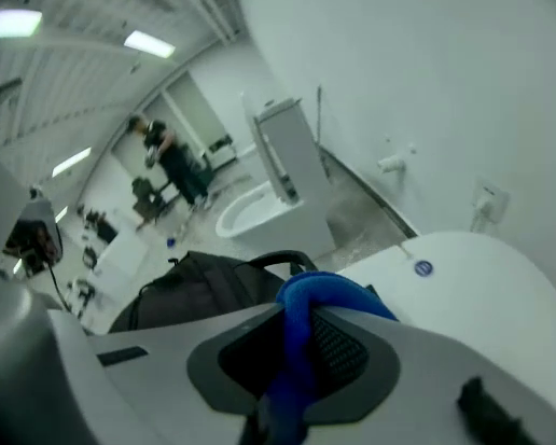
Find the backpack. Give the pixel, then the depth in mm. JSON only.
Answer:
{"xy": [203, 283], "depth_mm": 197}

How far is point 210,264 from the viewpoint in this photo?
0.219 m

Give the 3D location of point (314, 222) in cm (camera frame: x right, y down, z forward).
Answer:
(14.7, 0.0, 65.4)

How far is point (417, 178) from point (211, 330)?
65.0 centimetres

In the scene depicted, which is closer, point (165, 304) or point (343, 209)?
point (165, 304)

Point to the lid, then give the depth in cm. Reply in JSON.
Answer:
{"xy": [424, 268], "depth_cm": 13.5}

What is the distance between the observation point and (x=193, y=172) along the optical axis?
7.017 ft

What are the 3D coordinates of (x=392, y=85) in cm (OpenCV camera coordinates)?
(32.5, -40.7, 32.5)

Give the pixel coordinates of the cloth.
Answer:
[309,299]

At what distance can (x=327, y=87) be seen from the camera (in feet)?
2.603

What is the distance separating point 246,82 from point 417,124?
169.60 inches

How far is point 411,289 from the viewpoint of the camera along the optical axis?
13.0 cm

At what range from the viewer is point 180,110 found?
337.8 cm

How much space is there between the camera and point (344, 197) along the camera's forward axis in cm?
107.8

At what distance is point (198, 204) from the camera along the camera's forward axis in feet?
8.302

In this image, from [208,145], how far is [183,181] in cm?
239.9

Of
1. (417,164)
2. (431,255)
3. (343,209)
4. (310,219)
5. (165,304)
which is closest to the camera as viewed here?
(431,255)

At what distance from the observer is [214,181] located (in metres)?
3.326

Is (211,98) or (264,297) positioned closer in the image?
(264,297)

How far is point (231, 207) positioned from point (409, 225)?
2.946 feet
